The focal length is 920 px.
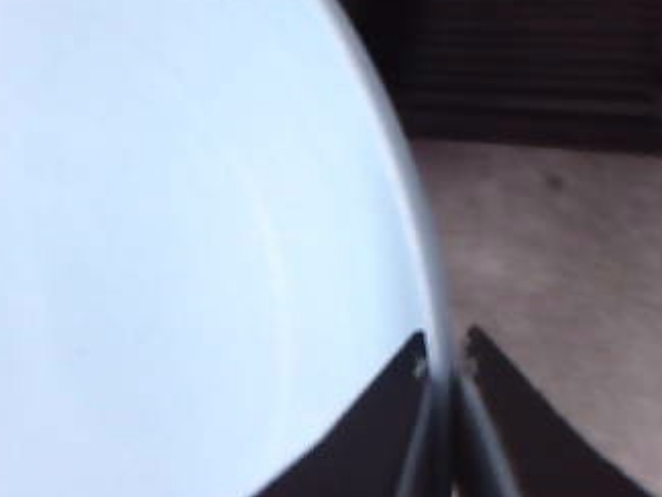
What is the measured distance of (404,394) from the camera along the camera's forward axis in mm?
109

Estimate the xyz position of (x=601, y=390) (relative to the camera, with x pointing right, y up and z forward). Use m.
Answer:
(0.081, -0.043, 0.272)

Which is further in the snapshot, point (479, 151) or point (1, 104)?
point (479, 151)

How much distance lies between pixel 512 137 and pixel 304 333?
0.497 ft

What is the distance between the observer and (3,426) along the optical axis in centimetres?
20.7

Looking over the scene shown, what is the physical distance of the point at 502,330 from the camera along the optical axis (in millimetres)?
291

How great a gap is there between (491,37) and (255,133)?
0.165 metres

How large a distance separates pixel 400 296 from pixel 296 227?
0.025 metres

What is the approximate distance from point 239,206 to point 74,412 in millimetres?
62

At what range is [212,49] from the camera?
0.159 meters

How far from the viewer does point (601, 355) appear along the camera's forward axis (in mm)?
274

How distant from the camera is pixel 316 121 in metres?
0.147

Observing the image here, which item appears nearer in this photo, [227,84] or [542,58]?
[227,84]

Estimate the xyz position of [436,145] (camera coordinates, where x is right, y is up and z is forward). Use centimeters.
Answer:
(3.6, 3.5, 31.1)

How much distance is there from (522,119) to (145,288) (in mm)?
143

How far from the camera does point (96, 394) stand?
0.192 meters

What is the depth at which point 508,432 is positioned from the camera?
0.098 m

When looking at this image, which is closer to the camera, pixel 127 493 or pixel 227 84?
pixel 227 84

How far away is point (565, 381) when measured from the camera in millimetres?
278

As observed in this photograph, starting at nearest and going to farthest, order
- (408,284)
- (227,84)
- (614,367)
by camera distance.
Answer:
(408,284) < (227,84) < (614,367)

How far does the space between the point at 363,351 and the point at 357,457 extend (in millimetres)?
54

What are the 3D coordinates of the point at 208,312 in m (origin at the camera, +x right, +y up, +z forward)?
(-0.022, -0.011, 0.172)

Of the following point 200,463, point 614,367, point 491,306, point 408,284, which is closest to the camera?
point 408,284
